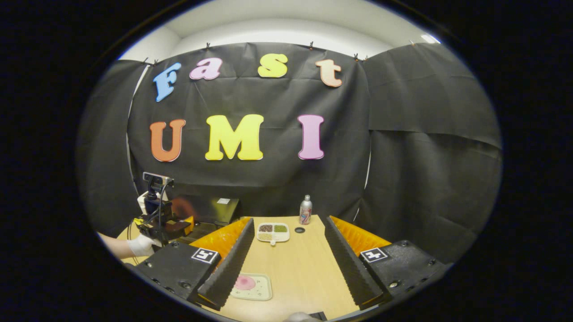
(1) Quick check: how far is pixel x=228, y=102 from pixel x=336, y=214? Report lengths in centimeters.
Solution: roughly 114.8 cm
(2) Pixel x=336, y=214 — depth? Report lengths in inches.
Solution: roughly 37.5 in
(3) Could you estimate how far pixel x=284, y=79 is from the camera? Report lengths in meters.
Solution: roughly 0.793 m
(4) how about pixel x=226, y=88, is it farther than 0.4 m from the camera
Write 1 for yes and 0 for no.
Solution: 1
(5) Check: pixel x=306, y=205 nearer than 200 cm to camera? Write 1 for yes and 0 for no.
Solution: 1
